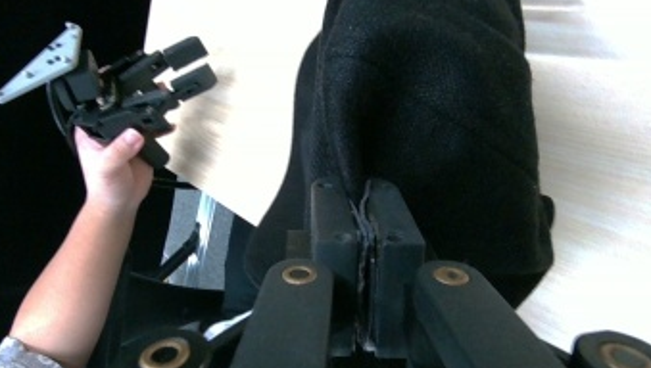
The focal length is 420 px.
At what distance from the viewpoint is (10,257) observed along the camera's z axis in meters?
1.220

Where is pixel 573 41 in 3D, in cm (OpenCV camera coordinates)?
(13.5, -7.8, 23.0)

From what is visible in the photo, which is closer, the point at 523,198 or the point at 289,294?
the point at 289,294

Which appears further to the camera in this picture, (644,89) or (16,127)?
(16,127)

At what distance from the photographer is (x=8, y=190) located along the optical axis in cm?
114.8

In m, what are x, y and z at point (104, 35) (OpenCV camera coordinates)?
(-0.627, -0.423, 1.160)

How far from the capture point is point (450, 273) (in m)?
0.075

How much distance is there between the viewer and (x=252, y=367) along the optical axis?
2.07 inches

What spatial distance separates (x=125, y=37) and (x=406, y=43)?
1.305 m

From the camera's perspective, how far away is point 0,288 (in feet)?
4.046

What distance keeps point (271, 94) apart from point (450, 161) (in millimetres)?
300

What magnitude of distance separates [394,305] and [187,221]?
1750 millimetres

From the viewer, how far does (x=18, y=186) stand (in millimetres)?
1158

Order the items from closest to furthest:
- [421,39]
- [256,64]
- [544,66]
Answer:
[421,39] → [544,66] → [256,64]

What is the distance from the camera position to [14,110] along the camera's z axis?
1.083 meters

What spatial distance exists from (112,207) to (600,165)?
42.1 centimetres

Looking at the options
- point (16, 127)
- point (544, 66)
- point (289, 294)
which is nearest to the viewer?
point (289, 294)

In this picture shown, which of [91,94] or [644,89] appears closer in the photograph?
[644,89]

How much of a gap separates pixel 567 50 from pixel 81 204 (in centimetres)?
140.9

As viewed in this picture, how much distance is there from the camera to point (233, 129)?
44.3cm

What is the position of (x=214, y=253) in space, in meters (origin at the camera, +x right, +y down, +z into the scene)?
(-0.437, 0.275, 1.628)

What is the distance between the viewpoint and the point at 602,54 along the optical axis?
221 mm

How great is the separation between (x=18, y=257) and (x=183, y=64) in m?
1.182
